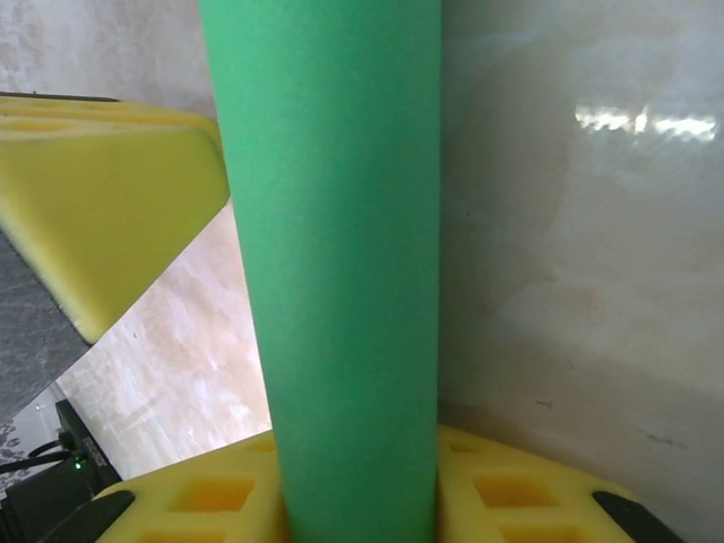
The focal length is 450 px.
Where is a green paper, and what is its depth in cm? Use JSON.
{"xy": [328, 84], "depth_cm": 4.6}
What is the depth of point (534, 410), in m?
0.08
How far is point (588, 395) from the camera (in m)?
0.07
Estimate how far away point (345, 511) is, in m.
0.06
